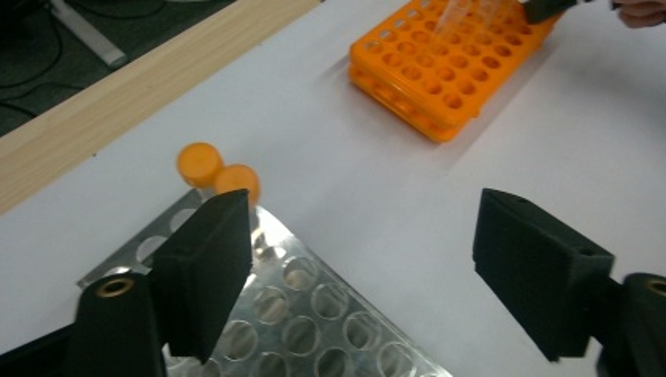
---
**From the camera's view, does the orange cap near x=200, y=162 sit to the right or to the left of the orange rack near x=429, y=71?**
left

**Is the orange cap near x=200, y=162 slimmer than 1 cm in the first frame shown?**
no

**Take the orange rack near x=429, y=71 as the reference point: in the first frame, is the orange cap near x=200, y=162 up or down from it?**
down

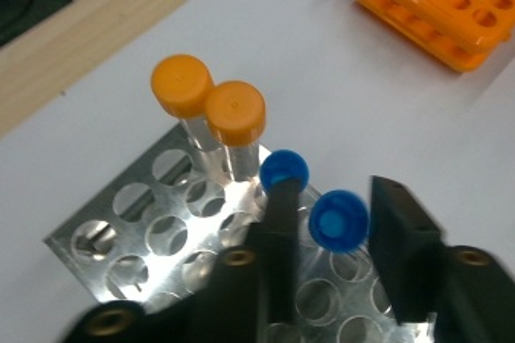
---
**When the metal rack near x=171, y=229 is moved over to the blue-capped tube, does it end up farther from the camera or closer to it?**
closer

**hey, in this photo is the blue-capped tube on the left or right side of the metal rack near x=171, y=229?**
right

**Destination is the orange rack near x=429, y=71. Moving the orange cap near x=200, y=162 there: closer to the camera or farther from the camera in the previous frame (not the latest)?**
farther

